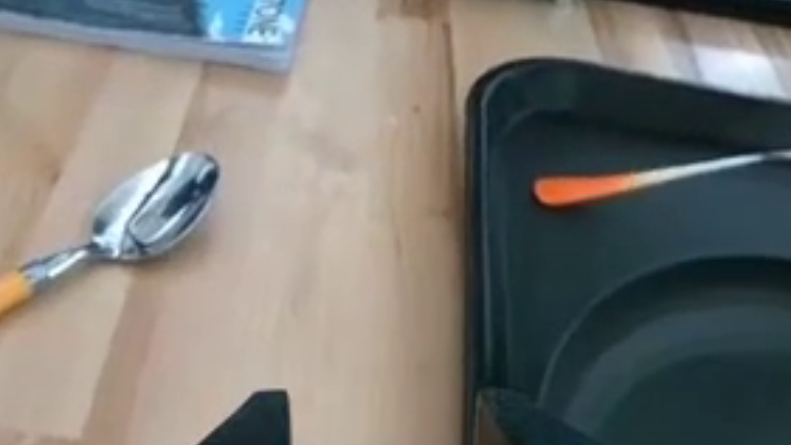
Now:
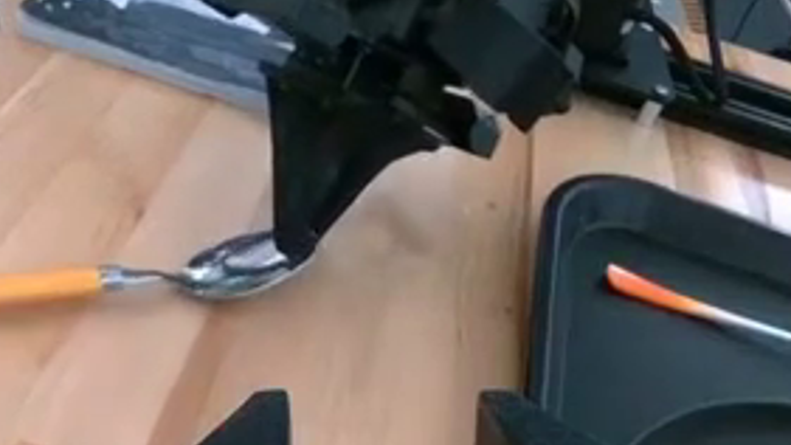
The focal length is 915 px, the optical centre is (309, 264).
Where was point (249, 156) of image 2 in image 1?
[160, 99]
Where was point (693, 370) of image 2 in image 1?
[637, 240]
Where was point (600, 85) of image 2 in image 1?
out of view
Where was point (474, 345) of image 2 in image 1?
[413, 252]
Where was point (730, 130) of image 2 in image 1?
out of view
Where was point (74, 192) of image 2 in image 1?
out of view
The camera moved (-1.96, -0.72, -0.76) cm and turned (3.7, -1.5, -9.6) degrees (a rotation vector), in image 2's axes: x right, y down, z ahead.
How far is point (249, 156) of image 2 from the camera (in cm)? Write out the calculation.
Same point in image 1: (160, 99)
Lens distortion: small
Without the rotation = (160, 99) rotated by (-3.7, 1.5, 9.6) degrees = (210, 139)
Shift in x = 210 - 249 = -39 px
Pixels from centre = 210 - 309 = -99 px
Depth = (focal length × move right - pixels from centre × move ahead) / shift = (915 × (-1.96) - (-99) × (-0.76)) / (-39) = (-1793.4 - 75.24) / (-39) = -1868.64 / (-39) = 47.9 cm
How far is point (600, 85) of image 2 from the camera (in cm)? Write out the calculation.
Same point in image 1: out of view, so can't triangulate
Depth by eye ≈ 61.7 cm
